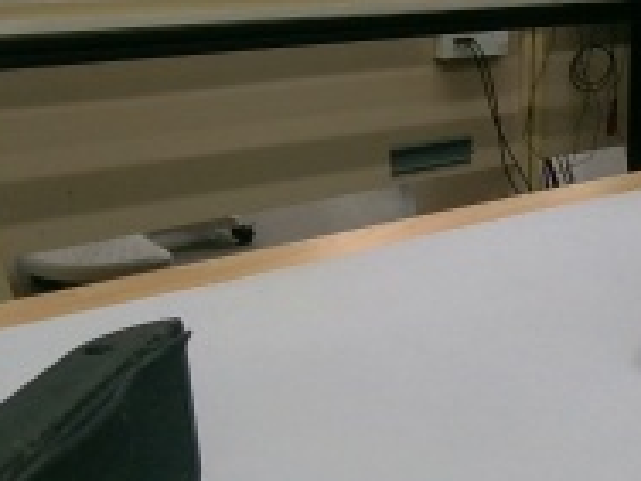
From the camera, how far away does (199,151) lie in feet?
5.020

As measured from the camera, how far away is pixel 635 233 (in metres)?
0.486

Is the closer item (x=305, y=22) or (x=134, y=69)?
(x=305, y=22)

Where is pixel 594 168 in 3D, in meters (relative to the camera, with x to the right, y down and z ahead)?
(0.724, -0.194, 1.883)

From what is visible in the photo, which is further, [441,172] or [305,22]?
[441,172]

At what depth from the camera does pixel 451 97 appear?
168.1 cm

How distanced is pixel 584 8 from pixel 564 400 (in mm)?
1243

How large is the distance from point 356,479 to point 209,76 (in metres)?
1.294

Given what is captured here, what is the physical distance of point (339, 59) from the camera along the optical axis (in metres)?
1.563

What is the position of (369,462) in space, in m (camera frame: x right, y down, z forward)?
(0.019, 0.086, 0.284)

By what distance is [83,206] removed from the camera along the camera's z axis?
1.489 meters

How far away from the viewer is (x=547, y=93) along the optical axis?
1.769 m

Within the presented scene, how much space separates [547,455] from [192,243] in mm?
2014

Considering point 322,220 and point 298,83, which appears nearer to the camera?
point 298,83

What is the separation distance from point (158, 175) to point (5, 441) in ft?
4.859

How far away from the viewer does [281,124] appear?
1.570 metres

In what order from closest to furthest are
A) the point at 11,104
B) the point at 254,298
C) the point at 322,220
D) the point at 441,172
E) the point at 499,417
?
the point at 499,417, the point at 254,298, the point at 11,104, the point at 441,172, the point at 322,220

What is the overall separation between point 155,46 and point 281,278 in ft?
2.460

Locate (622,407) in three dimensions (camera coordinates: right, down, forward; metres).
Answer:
(0.128, 0.071, 0.295)

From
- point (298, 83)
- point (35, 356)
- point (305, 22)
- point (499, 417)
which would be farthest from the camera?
point (298, 83)

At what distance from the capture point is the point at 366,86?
1.605 m

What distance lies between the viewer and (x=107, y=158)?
4.838 ft

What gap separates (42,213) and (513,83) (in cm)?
102.9
